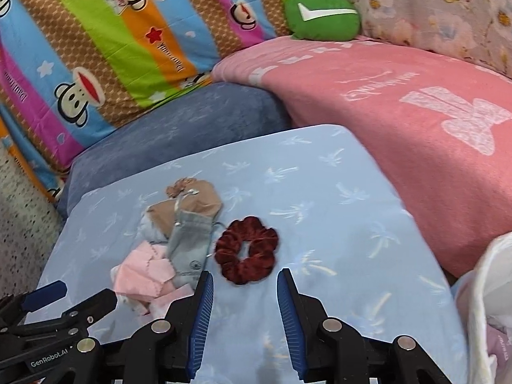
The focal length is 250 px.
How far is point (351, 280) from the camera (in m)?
0.241
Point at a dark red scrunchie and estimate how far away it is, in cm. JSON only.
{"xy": [257, 265], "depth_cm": 26.8}
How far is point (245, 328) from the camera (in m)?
0.238
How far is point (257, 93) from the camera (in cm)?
70.6
